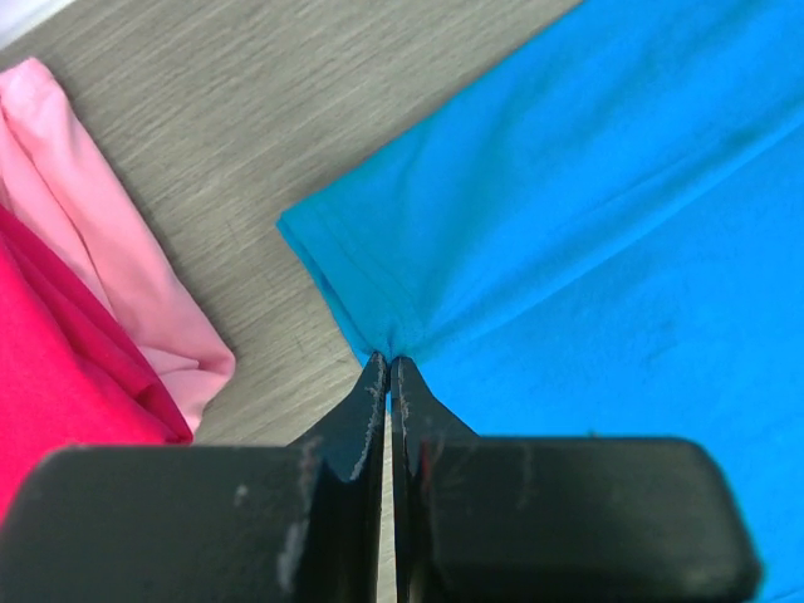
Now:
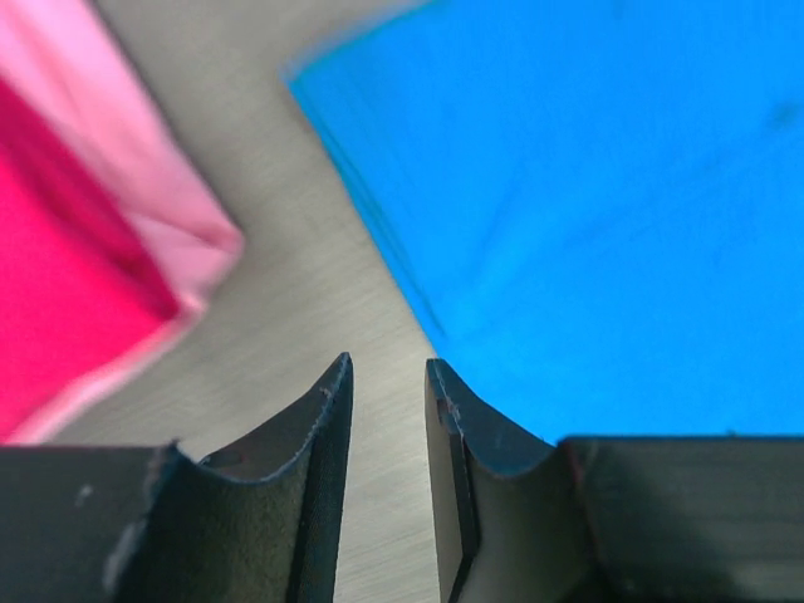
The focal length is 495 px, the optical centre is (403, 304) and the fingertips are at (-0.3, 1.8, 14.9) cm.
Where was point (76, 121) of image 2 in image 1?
[92, 264]
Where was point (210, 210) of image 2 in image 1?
[206, 337]
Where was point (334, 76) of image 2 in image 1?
[324, 208]
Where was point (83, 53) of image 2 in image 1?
[102, 209]
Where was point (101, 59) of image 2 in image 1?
[116, 213]
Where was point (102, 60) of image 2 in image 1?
[117, 213]
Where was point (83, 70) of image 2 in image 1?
[101, 223]
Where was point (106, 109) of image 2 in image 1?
[119, 254]
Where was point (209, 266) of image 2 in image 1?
[203, 388]
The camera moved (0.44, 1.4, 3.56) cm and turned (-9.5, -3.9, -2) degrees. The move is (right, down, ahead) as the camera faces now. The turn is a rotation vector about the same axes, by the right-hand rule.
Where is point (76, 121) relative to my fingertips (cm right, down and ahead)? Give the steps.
In image 1: (92, 264)
Lens distortion: small
Corrected for the turn = (92, 264) rotated by (9.5, 3.9, 2) degrees = (132, 172)
Parallax in x = 132 - 76 = 56 px
Pixels from centre = 132 - 403 = -271 px
Depth = (focal length × move right - pixels from centre × move ahead) / parallax = (495 × 0.44 - (-271) × 3.56) / 56 = (217.8 - (-964.76)) / 56 = 1182.56 / 56 = 21.1 cm
Right of the camera ≈ -14.2 cm
Down from the camera ≈ -7.9 cm
From the fingertips = (right, down, depth) - fingertips = (-14.2, -7.9, 21.1) - (-0.3, 1.8, 14.9) = (-13.9, -9.7, 6.2) cm
If I closed now, would that point be between the fingertips? no
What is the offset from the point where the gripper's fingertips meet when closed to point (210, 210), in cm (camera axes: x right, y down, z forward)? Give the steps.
In image 1: (206, 337)
Lens distortion: small
Corrected for the turn = (206, 337) rotated by (9.5, 3.9, 2) degrees = (244, 249)
Parallax in y = 249 - 210 = 39 px
Pixels from centre = 249 - 304 = -55 px
Depth = (focal length × move down - pixels from centre × move ahead) / parallax = (495 × 1.4 - (-55) × 3.56) / 39 = (693 - (-195.8)) / 39 = 888.8 / 39 = 22.8 cm
Right of the camera = (x - centre x) × depth / focal length = (210 - 403) × 22.8 / 495 = -8.9 cm
Down from the camera = (y - centre y) × depth / focal length = (210 - 304) × 22.8 / 495 = -4.3 cm
From the fingertips = (right, down, depth) - fingertips = (-8.9, -4.3, 22.8) - (-0.3, 1.8, 14.9) = (-8.6, -6.1, 7.9) cm
If I closed now, would that point be between the fingertips? no
